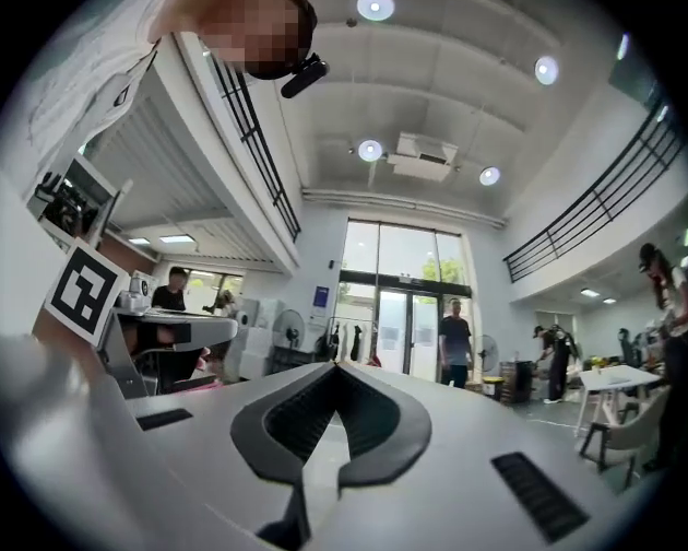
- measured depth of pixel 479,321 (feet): 10.0
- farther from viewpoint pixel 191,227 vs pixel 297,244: pixel 297,244
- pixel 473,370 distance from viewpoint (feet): 9.2
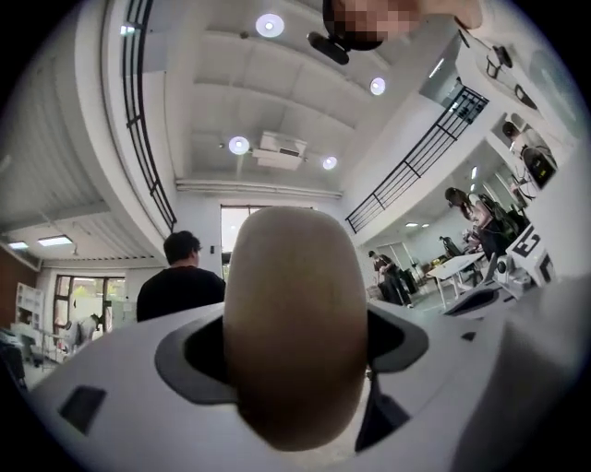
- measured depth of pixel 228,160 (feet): 12.8
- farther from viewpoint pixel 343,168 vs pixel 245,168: pixel 343,168
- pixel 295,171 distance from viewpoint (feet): 16.7
